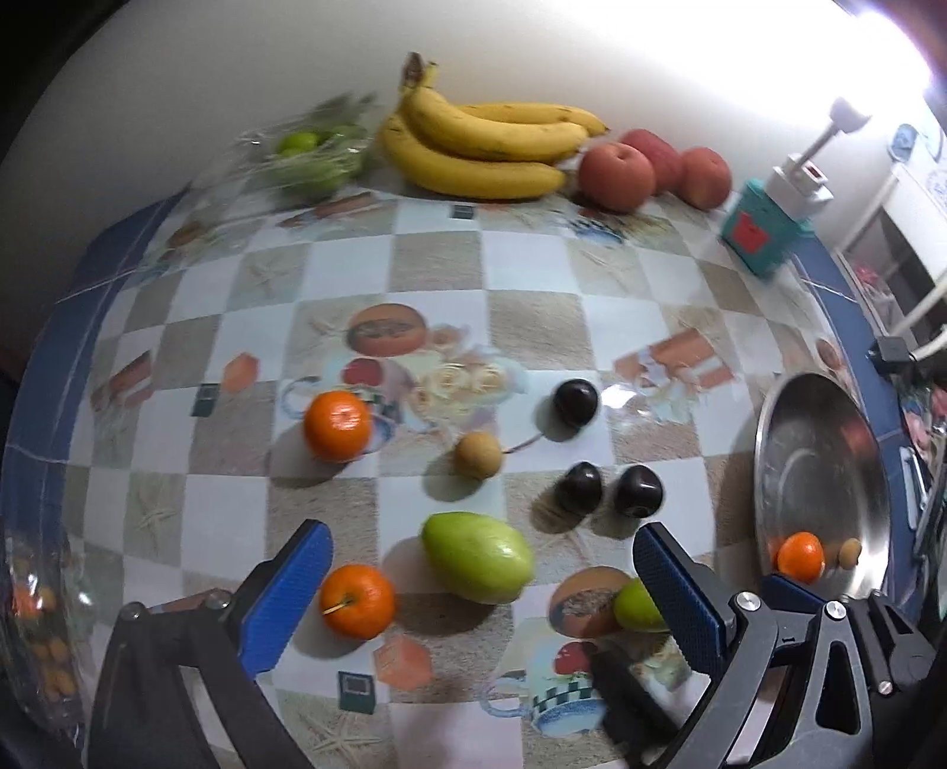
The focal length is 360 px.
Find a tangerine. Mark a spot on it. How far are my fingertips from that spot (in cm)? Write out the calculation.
Where the fingertips would meet: at (479, 510), depth ≈ 13.1 cm
Tangerine: at (337, 423), depth ≈ 16.6 cm
Ahead = object depth - fingertip depth = 16.6 - 13.1 = 3.5 cm
Right of the fingertips ≈ -6.9 cm
Down from the fingertips ≈ -3.1 cm
Total distance = √(ahead² + right² + down²) = √(3.5² + (-6.9)² + (-3.1)²) = 8.3 cm
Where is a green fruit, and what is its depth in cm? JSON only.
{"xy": [481, 559], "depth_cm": 14.3}
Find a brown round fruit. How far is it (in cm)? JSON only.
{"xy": [705, 185], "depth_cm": 28.9}
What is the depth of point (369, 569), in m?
0.153
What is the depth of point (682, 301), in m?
0.252
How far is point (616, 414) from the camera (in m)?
0.211
